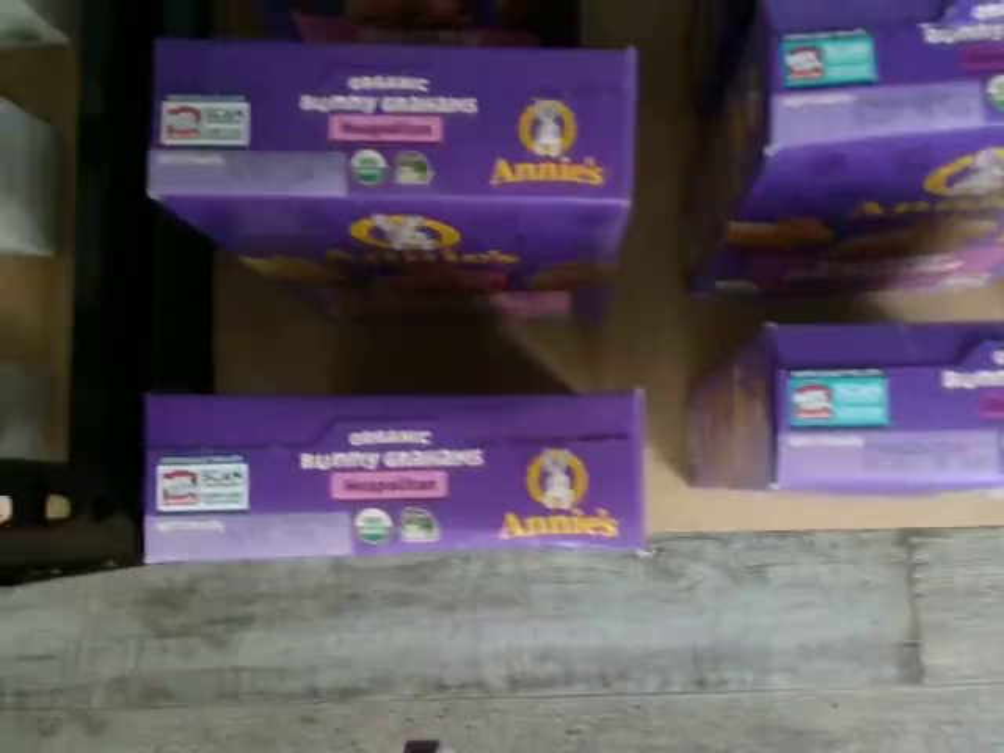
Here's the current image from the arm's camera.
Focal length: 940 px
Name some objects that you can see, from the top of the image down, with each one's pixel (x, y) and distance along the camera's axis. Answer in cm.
purple cracker box: [855, 159]; 27.4 cm
purple cracker box: [360, 179]; 26.6 cm
black plastic crate: [143, 283]; 42.1 cm
cardboard tray: [656, 338]; 45.8 cm
purple cracker box: [854, 408]; 25.0 cm
purple cracker box: [229, 477]; 25.8 cm

